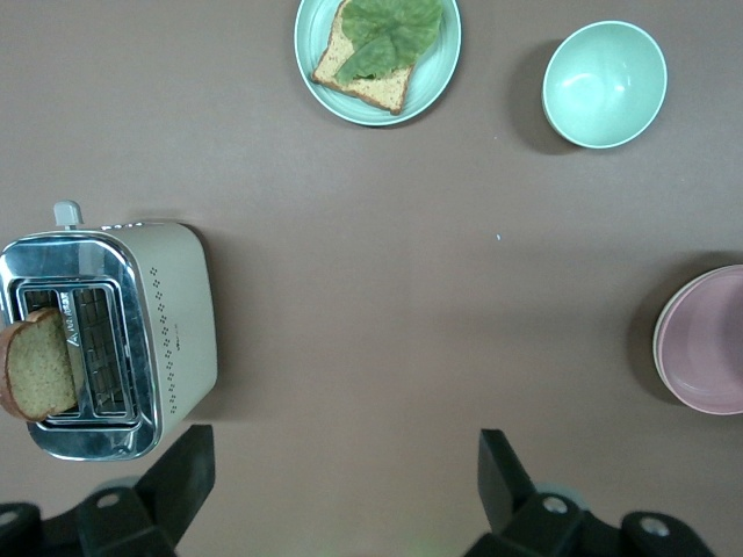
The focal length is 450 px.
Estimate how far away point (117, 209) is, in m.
0.61
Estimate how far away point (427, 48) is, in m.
0.53
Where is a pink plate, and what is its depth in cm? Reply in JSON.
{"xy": [707, 339], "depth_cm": 58.0}
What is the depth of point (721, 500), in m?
0.64
